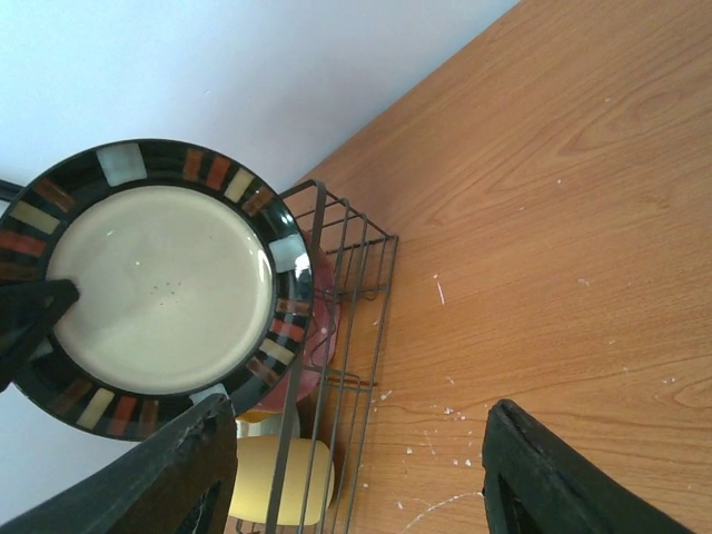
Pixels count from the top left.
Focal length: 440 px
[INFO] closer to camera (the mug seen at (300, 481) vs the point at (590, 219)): The point at (590, 219)
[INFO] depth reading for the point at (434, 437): 370 millimetres
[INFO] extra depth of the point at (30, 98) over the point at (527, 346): 257 millimetres
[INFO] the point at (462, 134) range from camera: 444 millimetres
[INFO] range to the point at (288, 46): 496 millimetres
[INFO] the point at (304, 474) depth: 416 millimetres
